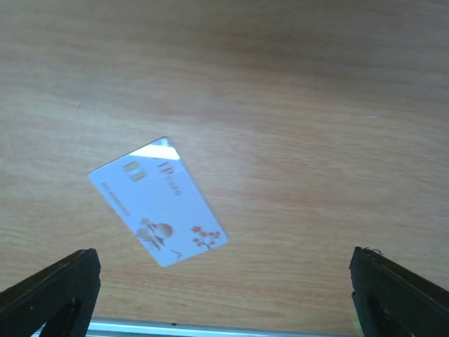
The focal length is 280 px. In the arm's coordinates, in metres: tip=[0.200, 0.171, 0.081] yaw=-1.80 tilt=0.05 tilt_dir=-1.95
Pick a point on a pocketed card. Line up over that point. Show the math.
Pocketed card: pixel (147, 185)
Where the gripper would land: (217, 168)
Error right in the picture ≈ -0.042 m
Error up in the picture ≈ -0.011 m
Picture right, in the arm's axes = (cos(yaw), sin(yaw)) = (cos(-1.80), sin(-1.80)) = (-0.227, -0.974)
Picture up, in the arm's axes = (-sin(yaw), cos(yaw)) = (0.974, -0.227)
Move = error right · picture right + error up · picture up = -0.042 · (-0.227, -0.974) + (-0.011) · (0.974, -0.227) = (-0.001, 0.043) m
Goal = tip + move = (0.200, 0.171) + (-0.001, 0.043) = (0.199, 0.214) m
Distance to move = √((-0.001)² + 0.043²) = 0.043 m
Already lined up (within 0.02 m)? 0.043 ≥ 0.02, so no
